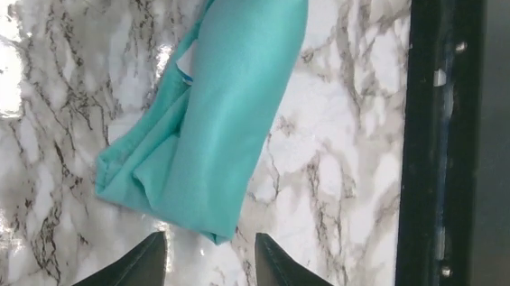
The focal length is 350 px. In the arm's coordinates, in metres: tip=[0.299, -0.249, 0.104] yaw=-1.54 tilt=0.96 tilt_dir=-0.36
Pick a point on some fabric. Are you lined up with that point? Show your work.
Fabric: pixel (181, 167)
Going straight down, the gripper lands at: (148, 224)
Gap right in the picture ≈ 0.005 m
Gap up in the picture ≈ 0.034 m
Picture right, in the arm's axes = (cos(yaw), sin(yaw)) = (cos(-1.54), sin(-1.54)) = (0.031, -1.000)
Picture up, in the arm's axes = (-sin(yaw), cos(yaw)) = (1.000, 0.031)
Move = gap right × picture right + gap up × picture up = 0.005 × (0.031, -1.000) + 0.034 × (1.000, 0.031) = (0.034, -0.004) m
Goal = tip + move = (0.299, -0.249) + (0.034, -0.004) = (0.333, -0.253) m
Distance to move = √(0.034² + (-0.004)²) = 0.034 m
Lined up (within 0.02 m)? 0.034 ≥ 0.02, so no
